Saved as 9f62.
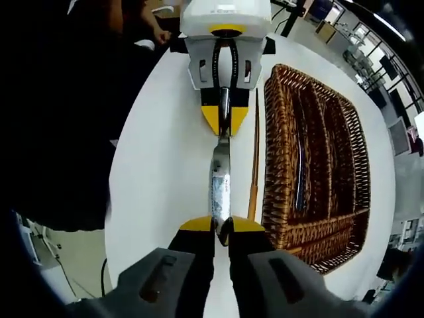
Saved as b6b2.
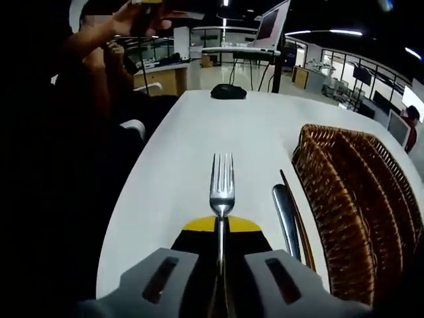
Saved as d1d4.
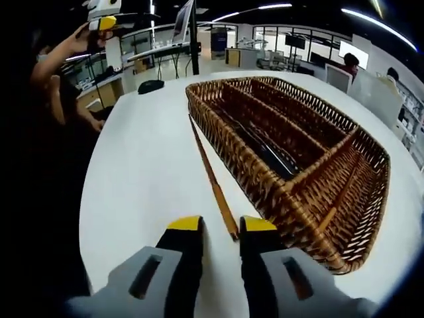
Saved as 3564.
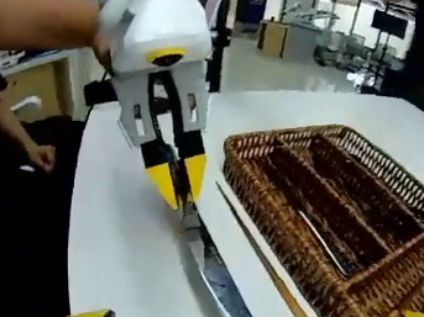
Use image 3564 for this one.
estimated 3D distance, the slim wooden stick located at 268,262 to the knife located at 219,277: 10.7 centimeters
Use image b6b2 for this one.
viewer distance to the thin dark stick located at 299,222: 11.4 centimeters
